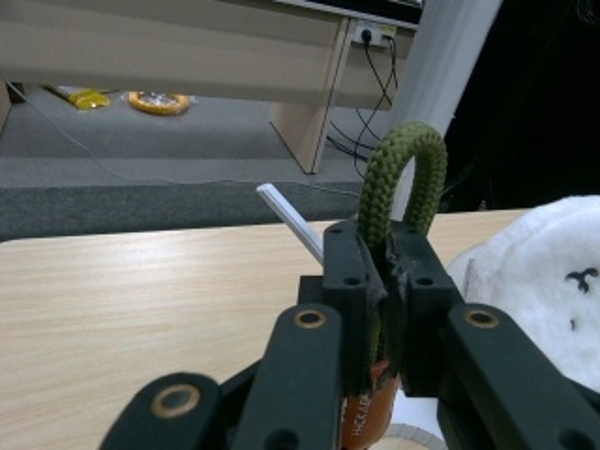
Out of the surface at 30,36 and the white plush ball at 597,282, which one is the farther away?
The surface at 30,36.
Would the surface at 398,34 be farther from the viewpoint than the orange tag at 364,413? True or false?
True.
distance camera the surface at 357,130
Roughly is fine. Don't use digits.
Two hundred ten centimetres.
Which is farther from the spot the photo was taken from, the surface at 17,332 or the surface at 334,104?
The surface at 334,104.
Hey, which is nearer the camera, the surface at 572,250 or the surface at 533,182?
The surface at 572,250.
